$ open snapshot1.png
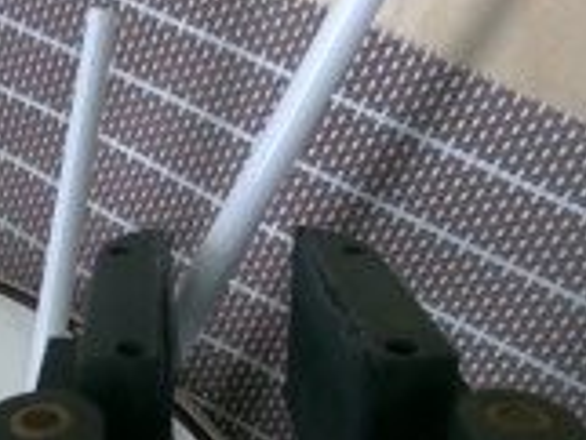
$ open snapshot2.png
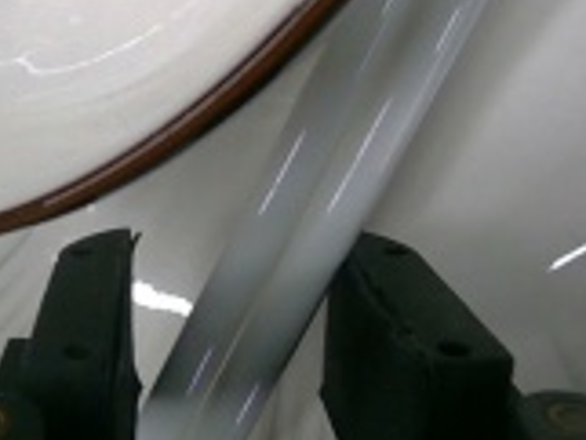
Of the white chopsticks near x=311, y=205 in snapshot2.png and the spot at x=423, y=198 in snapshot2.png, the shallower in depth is the white chopsticks near x=311, y=205 in snapshot2.png.
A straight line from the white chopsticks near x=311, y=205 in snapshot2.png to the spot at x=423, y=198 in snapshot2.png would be 3.3 centimeters long.
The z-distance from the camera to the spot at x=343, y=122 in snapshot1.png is 13.9 centimeters.
